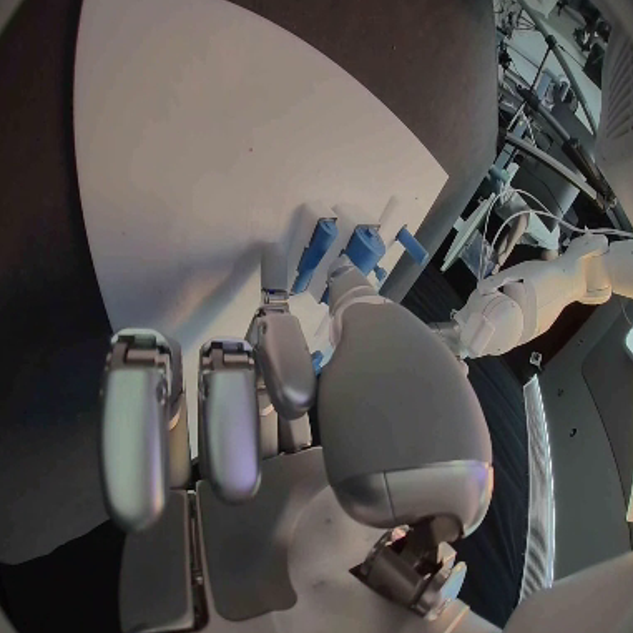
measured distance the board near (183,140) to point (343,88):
7.8 cm
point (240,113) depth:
6.9 cm
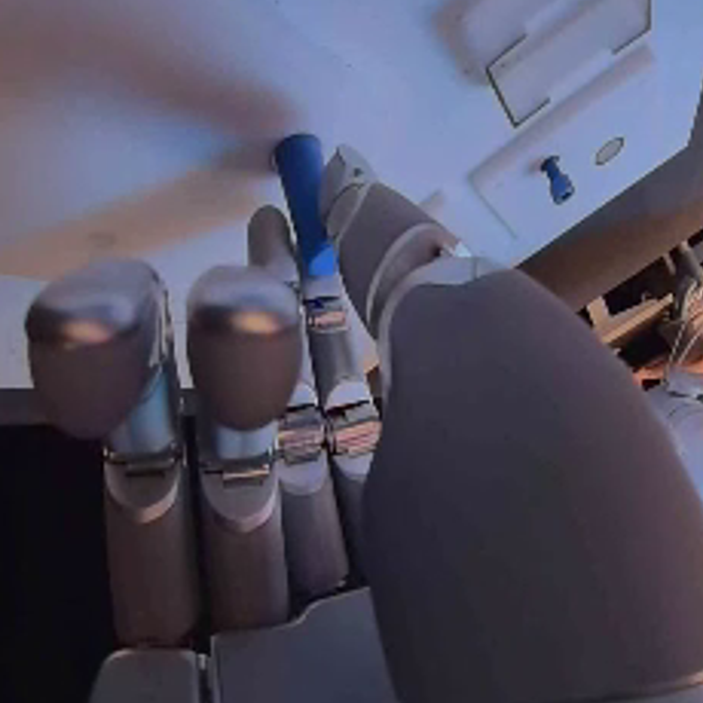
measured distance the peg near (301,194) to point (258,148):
3.2 cm
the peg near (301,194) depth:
12.6 cm
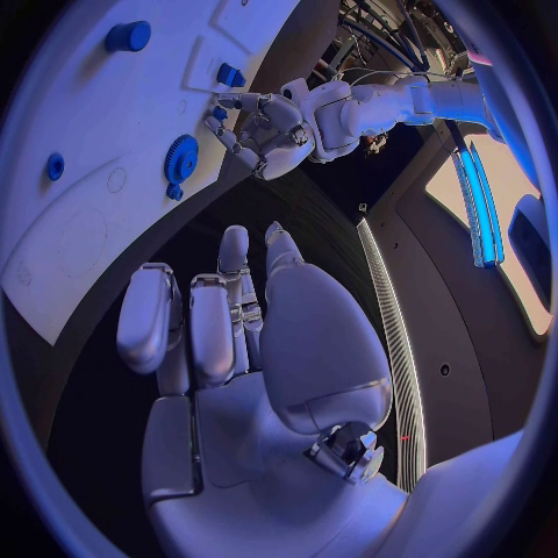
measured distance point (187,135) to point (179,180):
5.4 cm
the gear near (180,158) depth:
16.6 cm
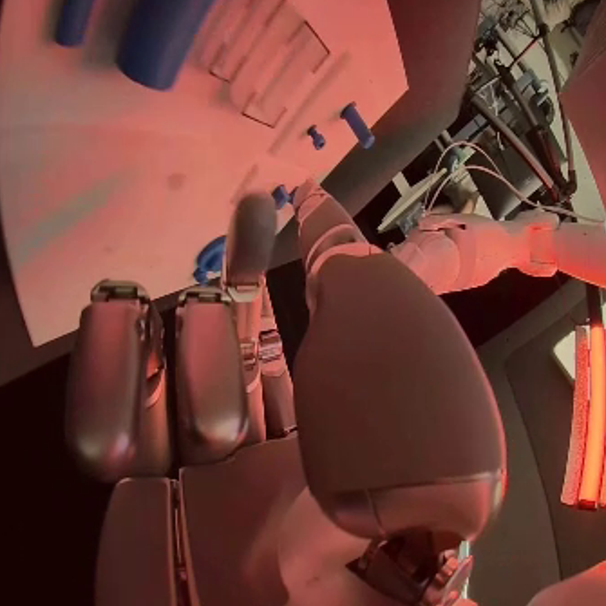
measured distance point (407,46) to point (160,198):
28.8 cm
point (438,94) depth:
34.9 cm
